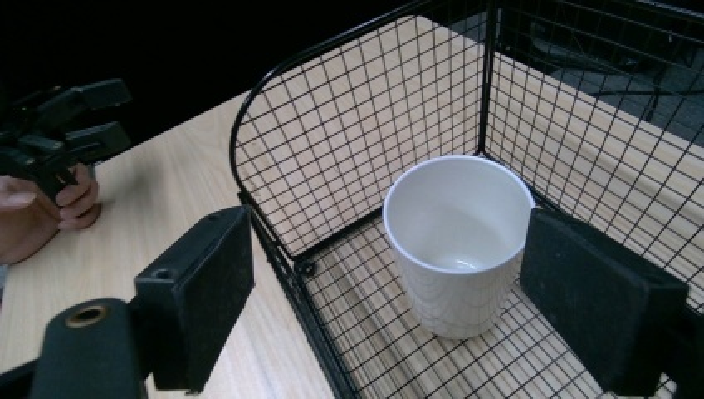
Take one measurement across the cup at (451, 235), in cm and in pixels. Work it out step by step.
Real size ≈ 11.1 cm
Endpoints: (432, 332), (468, 156)
Size in the image = √((468 - 432)² + (332 - 156)²) = 180 px
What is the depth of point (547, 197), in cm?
29.7
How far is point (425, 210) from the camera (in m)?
0.225
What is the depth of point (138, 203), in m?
0.402
